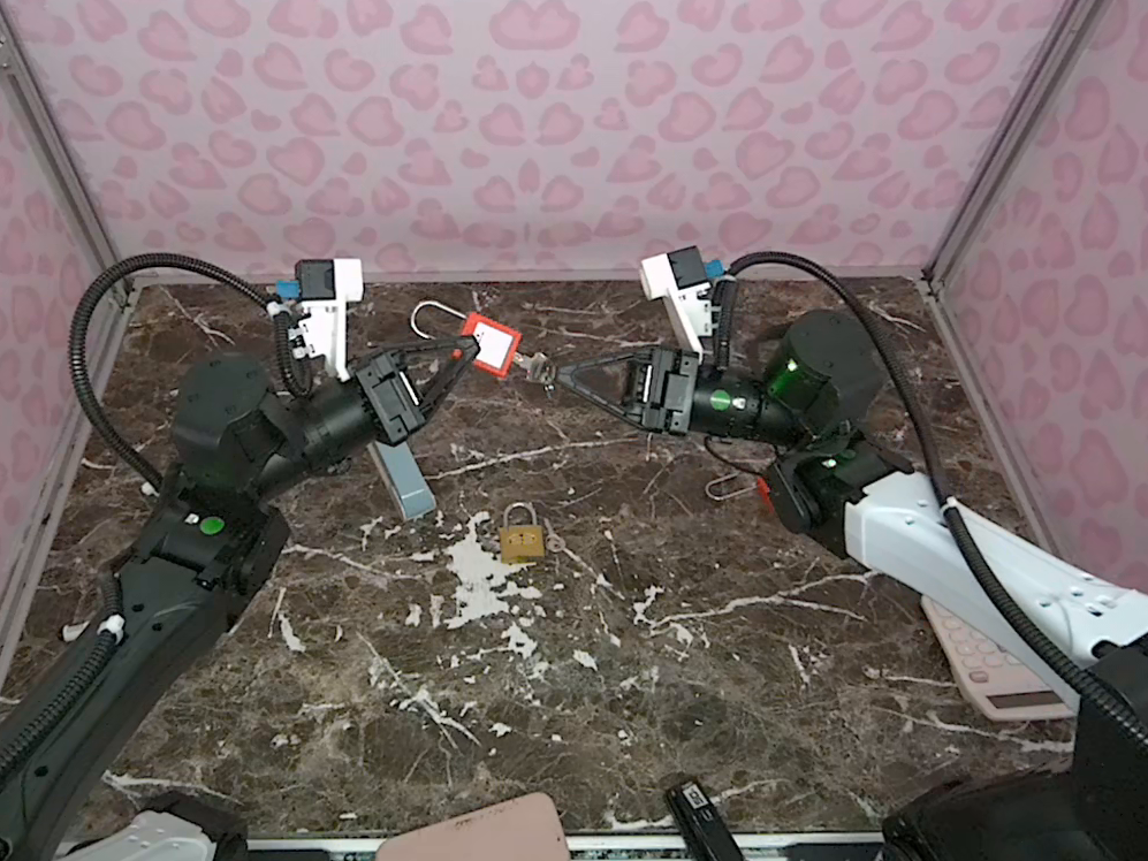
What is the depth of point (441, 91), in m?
1.044
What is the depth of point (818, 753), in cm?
82.4
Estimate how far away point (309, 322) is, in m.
0.635
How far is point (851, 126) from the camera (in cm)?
108.6
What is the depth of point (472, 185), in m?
1.148
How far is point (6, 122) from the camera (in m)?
1.006
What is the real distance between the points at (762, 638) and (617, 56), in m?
0.668
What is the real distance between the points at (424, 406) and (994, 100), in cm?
86.8
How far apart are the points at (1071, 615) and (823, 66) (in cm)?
73.7
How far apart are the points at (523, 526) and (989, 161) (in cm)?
75.6
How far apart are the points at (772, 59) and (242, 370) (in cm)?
76.7
